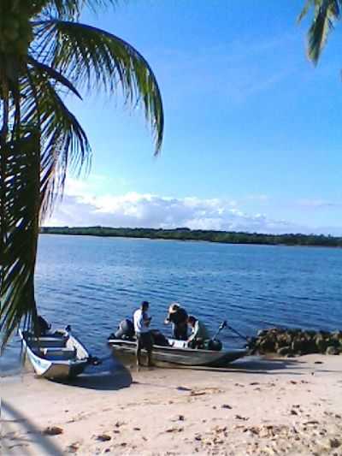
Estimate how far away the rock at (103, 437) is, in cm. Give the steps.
Edge pixels: (96, 438), (111, 438)
Physical size ≈ 20.8 cm
Apparent size = 111 − 96 = 15 px
Focal length ≈ 530 px
Distance from the camera = focal length × physical size / apparent size = 530 × 20.8 / 15 = 734.9 cm
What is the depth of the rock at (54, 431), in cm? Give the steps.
Edge pixels: (43, 430), (63, 430)
Physical size ≈ 30.5 cm
Apparent size = 63 − 43 = 20 px
Distance from the camera = focal length × physical size / apparent size = 530 × 30.5 / 20 = 808.2 cm
